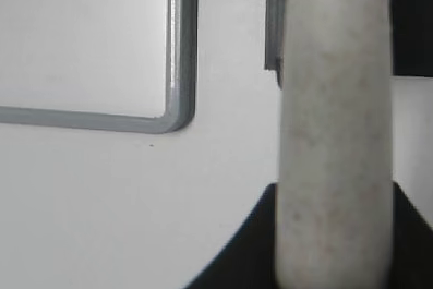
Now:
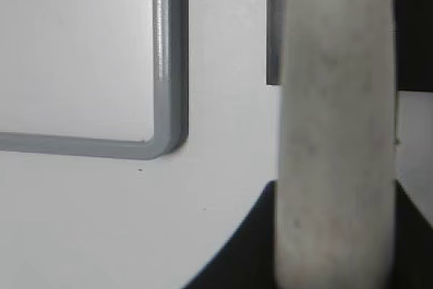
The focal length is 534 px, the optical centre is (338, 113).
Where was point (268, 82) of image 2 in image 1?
[266, 67]
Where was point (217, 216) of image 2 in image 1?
[218, 188]
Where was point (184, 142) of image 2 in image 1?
[192, 119]
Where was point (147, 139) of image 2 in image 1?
[159, 115]
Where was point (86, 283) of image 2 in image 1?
[98, 251]
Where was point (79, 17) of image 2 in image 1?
[103, 9]
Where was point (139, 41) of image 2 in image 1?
[154, 30]
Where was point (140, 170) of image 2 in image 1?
[150, 147]
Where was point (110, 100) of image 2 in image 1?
[127, 82]
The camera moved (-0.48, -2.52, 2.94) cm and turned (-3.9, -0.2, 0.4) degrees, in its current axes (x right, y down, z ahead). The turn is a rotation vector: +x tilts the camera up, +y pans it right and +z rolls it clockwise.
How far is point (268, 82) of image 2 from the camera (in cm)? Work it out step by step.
In image 1: (266, 67)
Lens distortion: small
Corrected for the turn = (266, 67) rotated by (3.9, 0.2, -0.4) degrees = (267, 31)
Shift in y = 31 - 82 = -51 px
Pixels from centre = 31 - 113 = -82 px
Depth = (focal length * move down - pixels from centre * move ahead) / shift = (534 * (-2.52) - (-82) * 2.94) / (-51) = (-1345.68 - (-241.08)) / (-51) = -1104.6 / (-51) = 21.7 cm
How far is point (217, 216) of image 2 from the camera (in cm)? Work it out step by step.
In image 1: (218, 188)
Lens distortion: small
Corrected for the turn = (218, 188) rotated by (3.9, 0.2, -0.4) degrees = (221, 152)
Shift in y = 152 - 216 = -64 px
Pixels from centre = 152 - 113 = 39 px
Depth = (focal length * move down - pixels from centre * move ahead) / shift = (534 * (-2.52) - 39 * 2.94) / (-64) = (-1345.68 - 114.66) / (-64) = -1460.34 / (-64) = 22.8 cm
